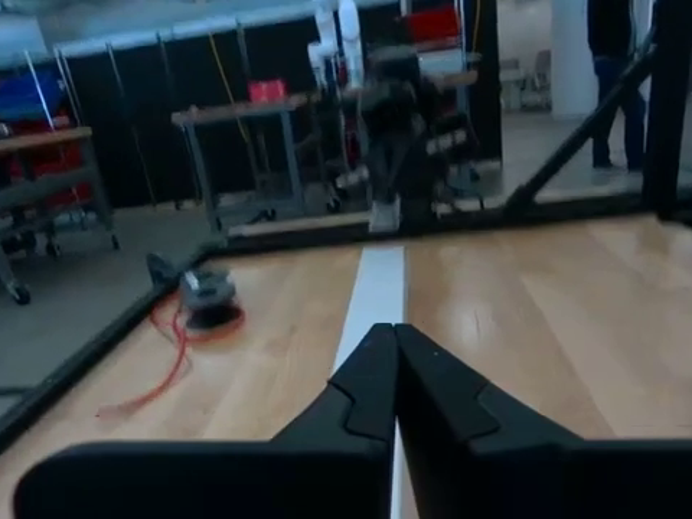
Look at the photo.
Checking the duct at [375, 289] against the point at [147, 242], the farther from the camera turns out to be the point at [147, 242].
From the look of it, the point at [264, 157] is 3317 mm from the camera.
The direct distance between the point at [454, 274] and the duct at [375, 289] works out to 168 mm.
In the comparison between the point at [152, 369] and the point at [454, 274], the closer to the camera is the point at [152, 369].
The camera sees the point at [600, 415] at a depth of 330 mm.
Along the camera's viewing axis, the point at [689, 62] is 585 mm out.
The point at [170, 348] lies at roughly 528 mm from the camera.
